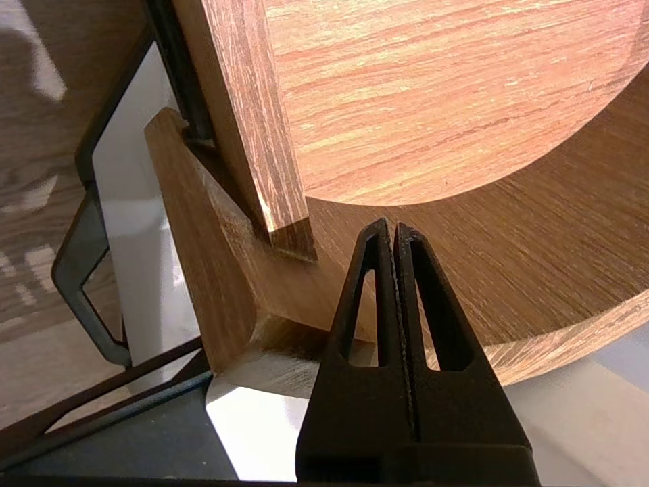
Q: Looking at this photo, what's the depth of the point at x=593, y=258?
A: Approximately 18.5 centimeters
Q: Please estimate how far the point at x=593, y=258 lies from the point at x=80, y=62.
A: Approximately 62.6 centimeters
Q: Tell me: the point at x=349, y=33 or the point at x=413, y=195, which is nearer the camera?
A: The point at x=349, y=33
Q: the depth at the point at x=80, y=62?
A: Approximately 58.0 centimeters
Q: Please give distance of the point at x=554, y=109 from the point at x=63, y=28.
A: Approximately 57.8 centimeters
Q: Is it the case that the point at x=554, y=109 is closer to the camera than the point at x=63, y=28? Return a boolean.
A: True
